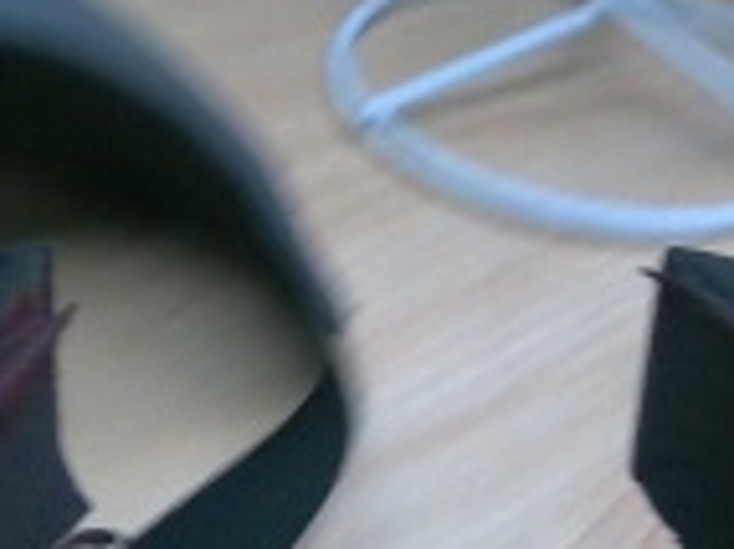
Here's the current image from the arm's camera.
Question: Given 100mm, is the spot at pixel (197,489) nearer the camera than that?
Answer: No.

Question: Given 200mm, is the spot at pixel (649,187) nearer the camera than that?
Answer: No.

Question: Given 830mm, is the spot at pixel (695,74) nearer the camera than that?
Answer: Yes.

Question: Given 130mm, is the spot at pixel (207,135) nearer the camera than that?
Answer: No.

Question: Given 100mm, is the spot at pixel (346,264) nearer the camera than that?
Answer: No.

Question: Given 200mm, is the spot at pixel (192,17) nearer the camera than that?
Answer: No.

